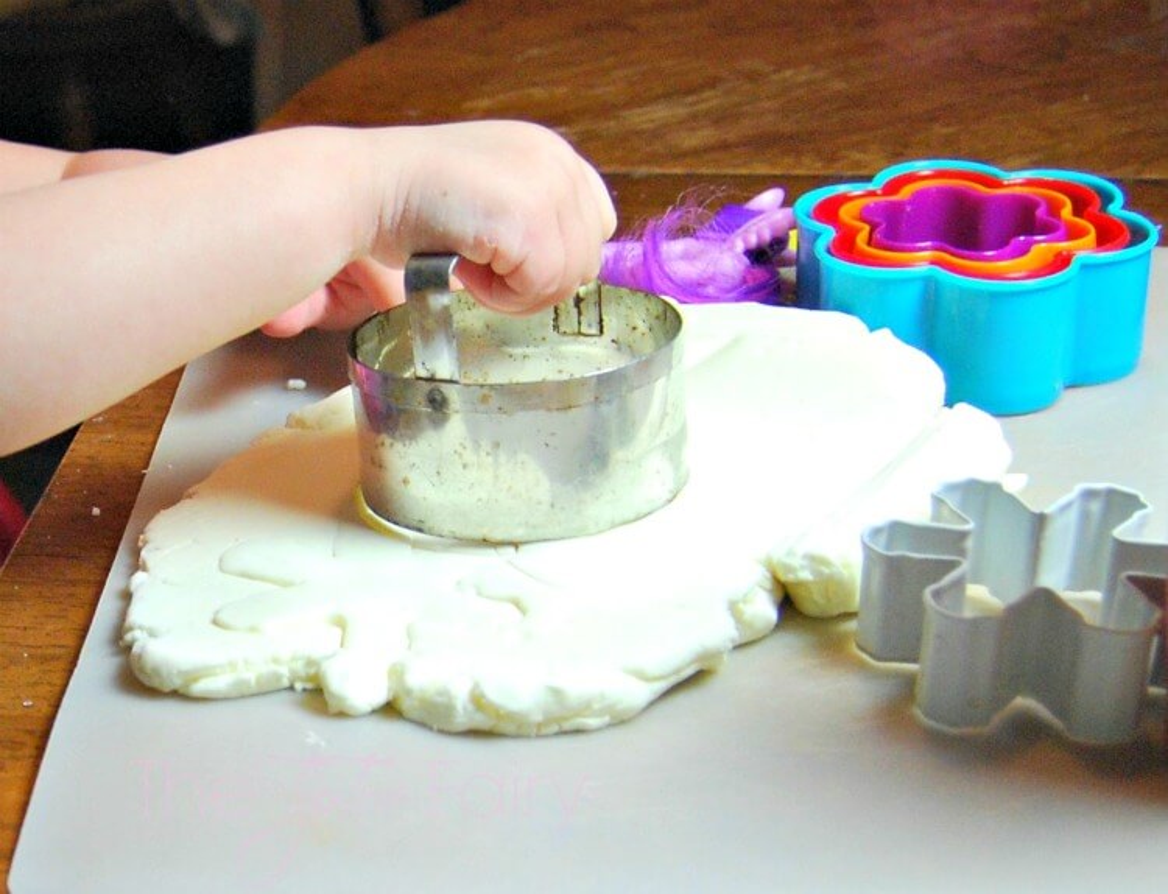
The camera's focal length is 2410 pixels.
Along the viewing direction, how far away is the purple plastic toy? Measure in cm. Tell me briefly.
Depth: 74.1cm.
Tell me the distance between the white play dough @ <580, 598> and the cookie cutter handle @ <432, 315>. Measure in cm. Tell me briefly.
About 8.0cm apart.
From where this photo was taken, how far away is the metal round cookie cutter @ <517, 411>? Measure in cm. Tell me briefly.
It's 57.3cm away.
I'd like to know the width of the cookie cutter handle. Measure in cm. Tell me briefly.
roughly 1.1cm
